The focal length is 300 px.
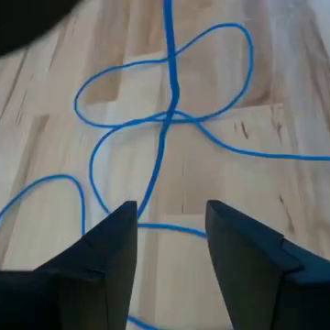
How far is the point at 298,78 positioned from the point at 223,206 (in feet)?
0.56

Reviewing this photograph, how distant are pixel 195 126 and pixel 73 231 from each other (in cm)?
11.9

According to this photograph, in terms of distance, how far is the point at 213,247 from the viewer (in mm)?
100

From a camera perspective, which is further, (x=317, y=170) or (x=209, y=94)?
(x=209, y=94)

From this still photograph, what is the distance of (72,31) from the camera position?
13.25 inches

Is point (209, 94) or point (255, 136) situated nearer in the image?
point (255, 136)

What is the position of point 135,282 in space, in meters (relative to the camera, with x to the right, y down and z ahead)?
(-0.019, 0.073, 0.182)

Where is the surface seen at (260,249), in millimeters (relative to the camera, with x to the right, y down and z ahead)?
(22, 19, 70)

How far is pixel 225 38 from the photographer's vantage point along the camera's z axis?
0.27 meters

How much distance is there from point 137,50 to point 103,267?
0.27 meters

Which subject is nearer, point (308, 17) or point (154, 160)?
point (154, 160)

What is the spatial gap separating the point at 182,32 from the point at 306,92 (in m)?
0.13

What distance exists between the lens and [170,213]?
20.0cm

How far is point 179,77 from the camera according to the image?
260 millimetres

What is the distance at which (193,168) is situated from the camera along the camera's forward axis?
212 millimetres

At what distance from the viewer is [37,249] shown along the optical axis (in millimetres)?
209

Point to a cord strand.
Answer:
[159, 146]

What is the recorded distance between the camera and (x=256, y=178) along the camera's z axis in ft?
0.65
